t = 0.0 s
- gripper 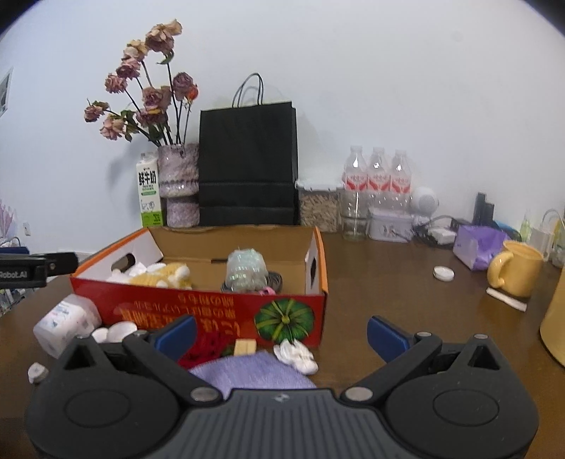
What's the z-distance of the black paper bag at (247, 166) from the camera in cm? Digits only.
64.1
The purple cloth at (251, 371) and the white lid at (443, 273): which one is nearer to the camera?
purple cloth
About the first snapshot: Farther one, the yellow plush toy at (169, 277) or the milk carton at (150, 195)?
milk carton
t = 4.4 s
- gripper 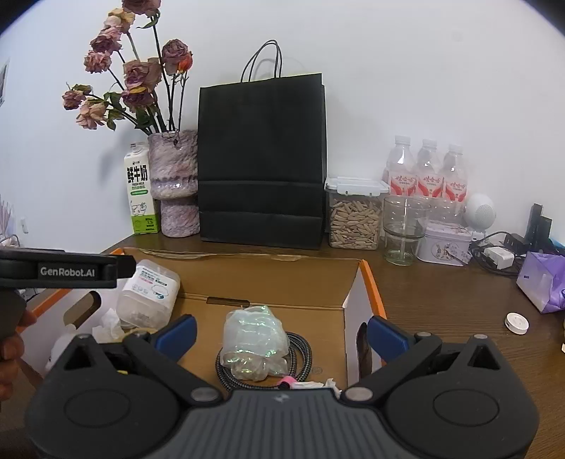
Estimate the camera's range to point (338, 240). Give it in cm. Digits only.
50.9
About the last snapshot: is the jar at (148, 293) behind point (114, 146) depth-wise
no
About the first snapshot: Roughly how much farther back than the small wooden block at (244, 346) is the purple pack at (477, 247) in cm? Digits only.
16.8
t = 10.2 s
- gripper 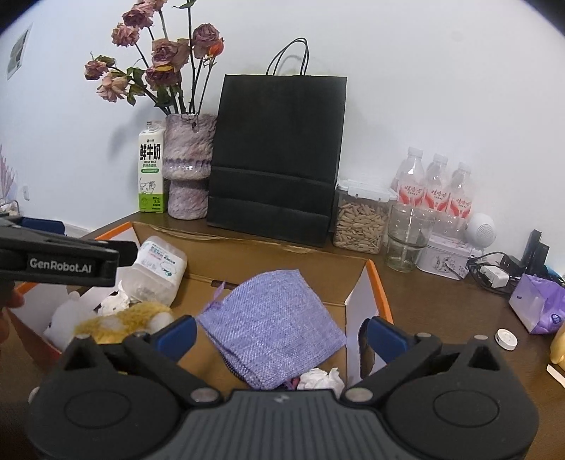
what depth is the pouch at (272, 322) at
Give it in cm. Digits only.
20.8
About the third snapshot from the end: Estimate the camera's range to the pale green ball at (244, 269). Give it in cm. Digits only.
35.3
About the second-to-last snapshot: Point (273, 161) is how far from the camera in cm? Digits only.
47.1
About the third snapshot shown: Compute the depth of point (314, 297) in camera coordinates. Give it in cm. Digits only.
27.7
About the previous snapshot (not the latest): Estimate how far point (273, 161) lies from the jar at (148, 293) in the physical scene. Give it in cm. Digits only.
32.6
